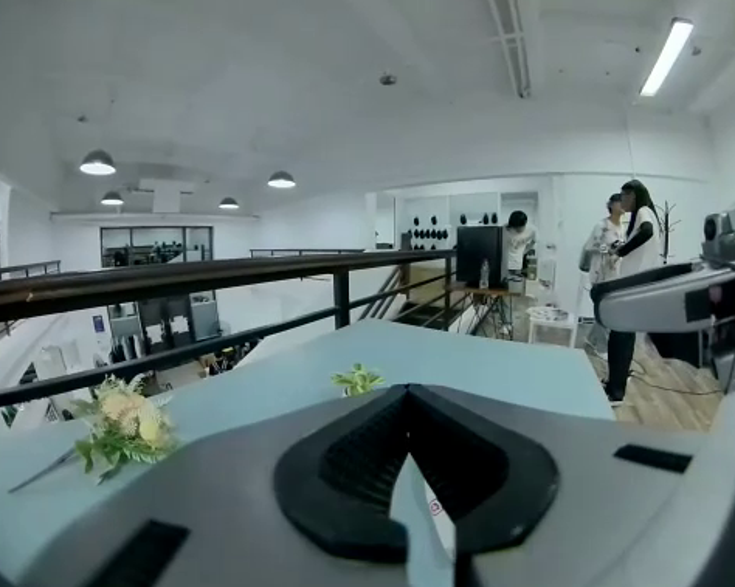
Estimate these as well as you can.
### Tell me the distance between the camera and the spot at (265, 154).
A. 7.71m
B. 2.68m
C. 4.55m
C

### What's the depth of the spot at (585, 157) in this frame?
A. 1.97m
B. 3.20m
A

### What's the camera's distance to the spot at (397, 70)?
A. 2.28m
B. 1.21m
A

